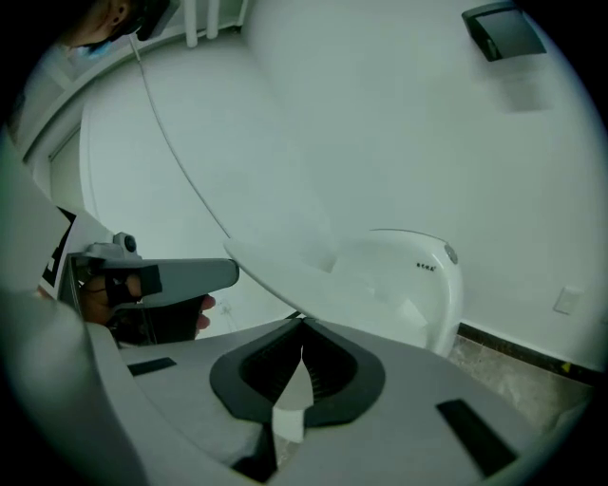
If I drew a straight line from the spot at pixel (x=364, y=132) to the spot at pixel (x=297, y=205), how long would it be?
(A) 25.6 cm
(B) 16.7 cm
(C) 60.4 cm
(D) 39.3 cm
C

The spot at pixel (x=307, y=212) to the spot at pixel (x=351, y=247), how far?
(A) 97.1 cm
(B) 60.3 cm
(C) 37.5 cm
B

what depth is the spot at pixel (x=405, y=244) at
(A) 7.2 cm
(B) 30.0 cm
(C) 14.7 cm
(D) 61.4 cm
B

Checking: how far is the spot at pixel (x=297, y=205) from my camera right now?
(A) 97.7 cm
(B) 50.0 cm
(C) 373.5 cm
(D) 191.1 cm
A

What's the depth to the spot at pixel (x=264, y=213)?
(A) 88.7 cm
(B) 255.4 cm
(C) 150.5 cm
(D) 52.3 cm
A

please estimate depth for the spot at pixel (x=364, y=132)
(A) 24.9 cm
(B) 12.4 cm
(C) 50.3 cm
C

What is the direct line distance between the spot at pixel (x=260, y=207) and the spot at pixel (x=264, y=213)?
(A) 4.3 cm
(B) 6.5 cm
A

